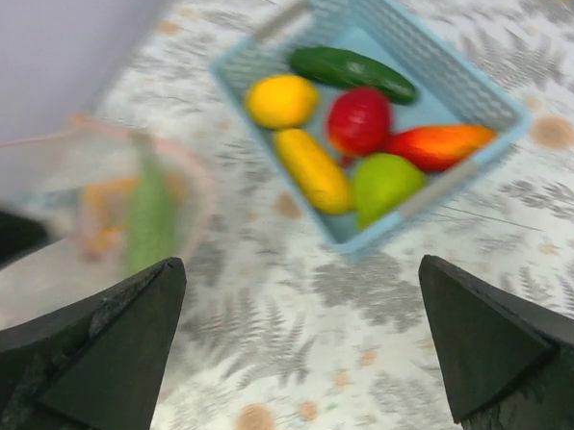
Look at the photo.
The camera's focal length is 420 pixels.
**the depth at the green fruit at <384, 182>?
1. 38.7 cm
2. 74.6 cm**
1

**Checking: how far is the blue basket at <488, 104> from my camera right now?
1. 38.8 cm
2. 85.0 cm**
1

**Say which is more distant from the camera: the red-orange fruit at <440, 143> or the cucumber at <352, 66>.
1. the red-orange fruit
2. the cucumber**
2

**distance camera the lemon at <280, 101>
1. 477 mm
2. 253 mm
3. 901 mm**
1

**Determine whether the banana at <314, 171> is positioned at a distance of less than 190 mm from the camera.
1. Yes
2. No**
2

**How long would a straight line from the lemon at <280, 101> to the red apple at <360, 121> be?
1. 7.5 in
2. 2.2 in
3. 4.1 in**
3

